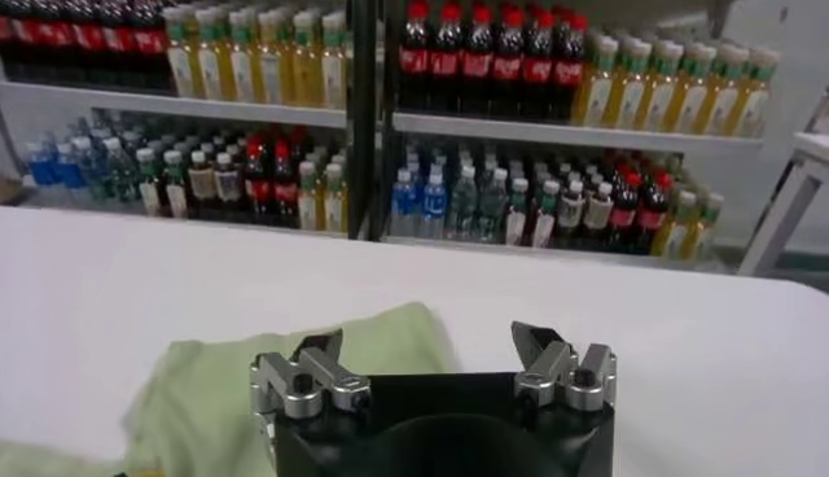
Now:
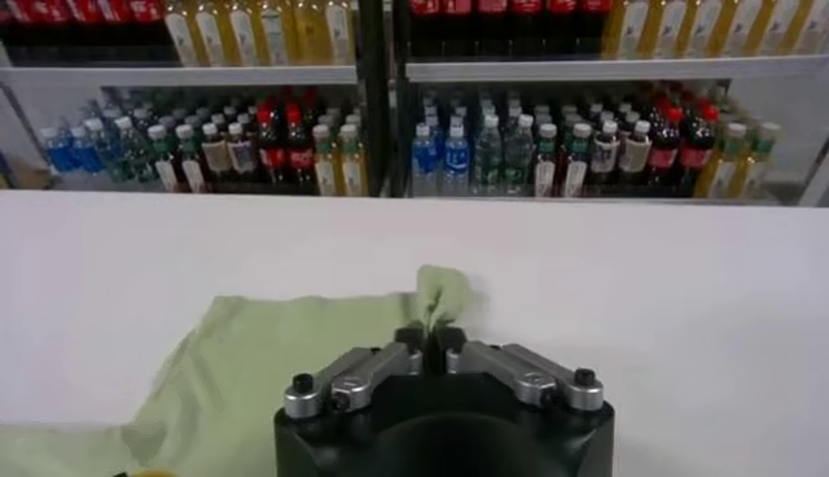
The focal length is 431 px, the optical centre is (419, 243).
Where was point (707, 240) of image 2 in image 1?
[640, 296]
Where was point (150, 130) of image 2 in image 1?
[139, 152]
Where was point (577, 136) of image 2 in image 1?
[546, 192]
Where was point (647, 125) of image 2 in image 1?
[609, 186]
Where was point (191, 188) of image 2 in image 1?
[172, 212]
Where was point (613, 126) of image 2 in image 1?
[579, 185]
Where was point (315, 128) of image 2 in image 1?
[301, 165]
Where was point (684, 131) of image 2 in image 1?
[642, 195]
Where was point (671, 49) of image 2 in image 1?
[631, 123]
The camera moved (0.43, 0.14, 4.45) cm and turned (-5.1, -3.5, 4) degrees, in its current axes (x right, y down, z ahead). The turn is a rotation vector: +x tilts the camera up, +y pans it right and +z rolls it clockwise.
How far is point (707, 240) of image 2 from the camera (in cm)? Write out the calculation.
In image 1: (640, 296)
Lens distortion: small
Corrected for the turn = (640, 296) rotated by (5.1, 3.5, -4) degrees = (675, 242)
Disparity in x = 675 − 707 = -32 px
Pixels from centre = 675 − 419 = 256 px
Depth = (focal length × move right − pixels from centre × move ahead) ÷ disparity = (431 × 0.43 − 256 × 4.45) ÷ (-32) = (185.33 − 1139.2) ÷ (-32) = -953.87 ÷ (-32) = 29.8 cm
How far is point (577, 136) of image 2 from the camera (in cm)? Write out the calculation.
In image 1: (546, 192)
Lens distortion: small
Corrected for the turn = (546, 192) rotated by (5.1, 3.5, -4) degrees = (572, 141)
Disparity in x = 572 − 577 = -5 px, too small to triangulate
Estimated depth ≈ 100.2 cm
